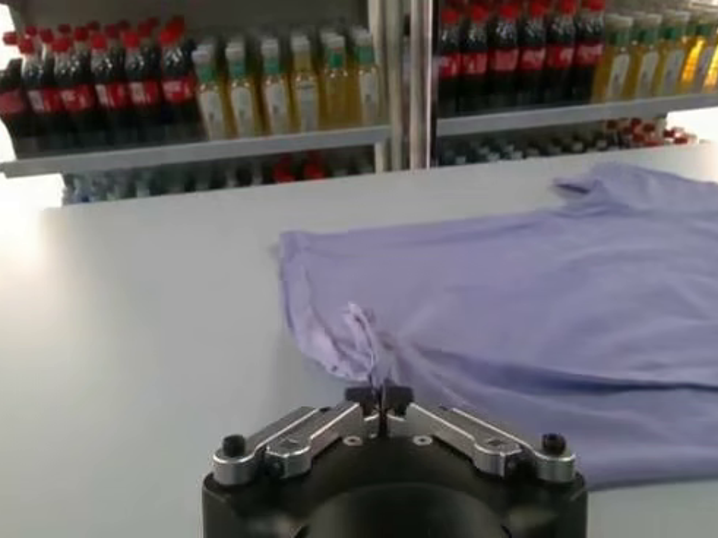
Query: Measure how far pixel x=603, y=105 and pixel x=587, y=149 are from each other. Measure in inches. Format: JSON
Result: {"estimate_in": 8.0}
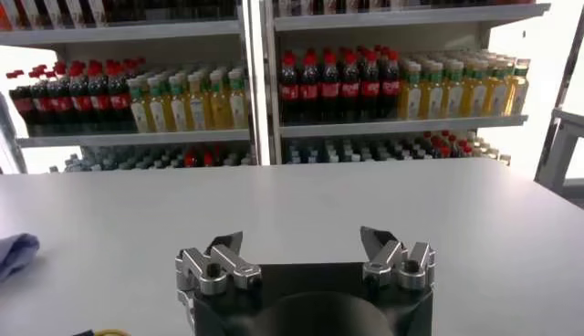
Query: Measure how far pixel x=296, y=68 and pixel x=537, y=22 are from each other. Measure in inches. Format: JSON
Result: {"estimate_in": 34.7}
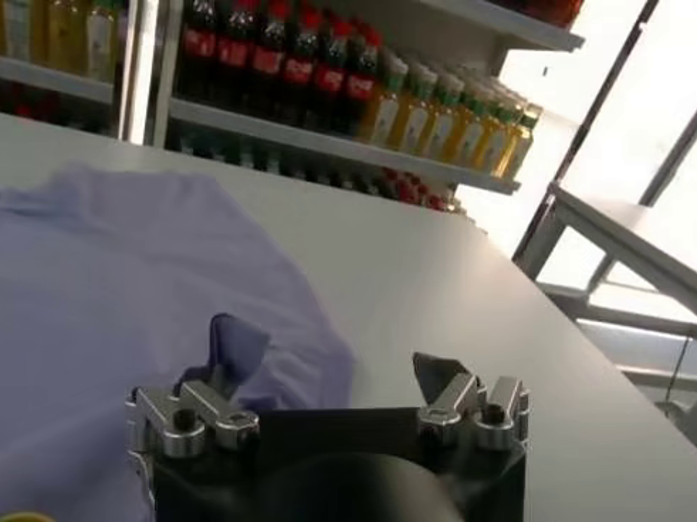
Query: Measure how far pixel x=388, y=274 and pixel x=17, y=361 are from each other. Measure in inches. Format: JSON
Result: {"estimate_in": 11.4}
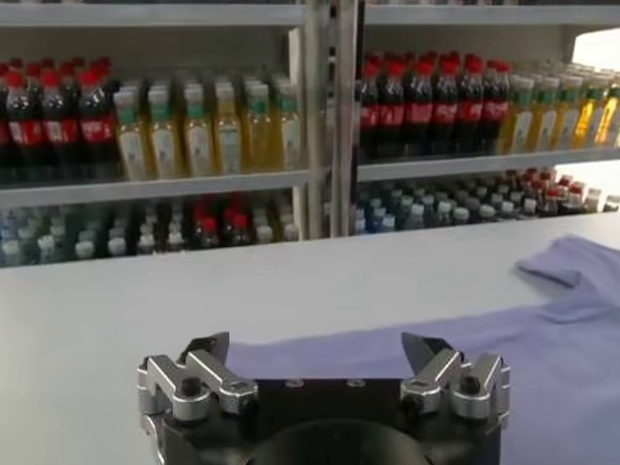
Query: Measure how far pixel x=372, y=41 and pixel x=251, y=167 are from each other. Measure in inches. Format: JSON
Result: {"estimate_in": 23.5}
